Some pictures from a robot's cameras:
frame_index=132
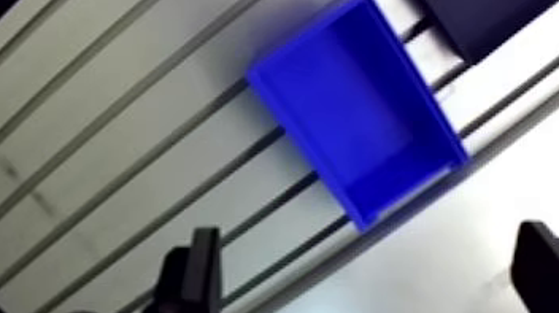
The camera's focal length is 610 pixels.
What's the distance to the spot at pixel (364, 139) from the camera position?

Approximately 510 millimetres.

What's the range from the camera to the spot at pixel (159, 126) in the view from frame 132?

Approximately 498 millimetres.

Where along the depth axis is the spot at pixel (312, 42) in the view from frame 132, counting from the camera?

Approximately 480 millimetres.

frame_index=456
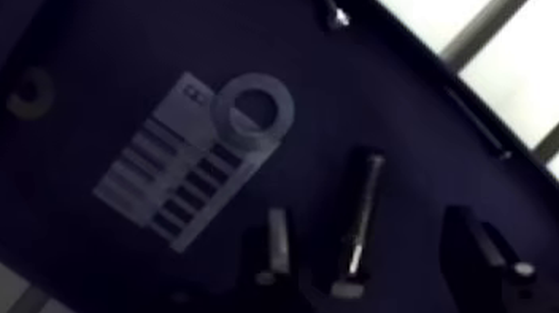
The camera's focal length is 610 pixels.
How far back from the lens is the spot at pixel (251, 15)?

Approximately 169 millimetres.

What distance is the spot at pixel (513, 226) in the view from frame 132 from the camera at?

Approximately 532 millimetres.

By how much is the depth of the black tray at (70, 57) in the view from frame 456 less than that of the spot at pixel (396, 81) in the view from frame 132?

317 millimetres.

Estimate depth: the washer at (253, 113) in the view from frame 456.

Approximately 180 millimetres.

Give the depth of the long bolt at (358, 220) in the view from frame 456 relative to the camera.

Approximately 185 millimetres.

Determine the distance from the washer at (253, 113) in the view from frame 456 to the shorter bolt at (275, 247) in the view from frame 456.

Approximately 46 millimetres.

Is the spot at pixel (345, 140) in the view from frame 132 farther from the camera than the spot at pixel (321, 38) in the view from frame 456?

Yes.

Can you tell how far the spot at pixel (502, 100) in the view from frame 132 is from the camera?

Approximately 512 millimetres.

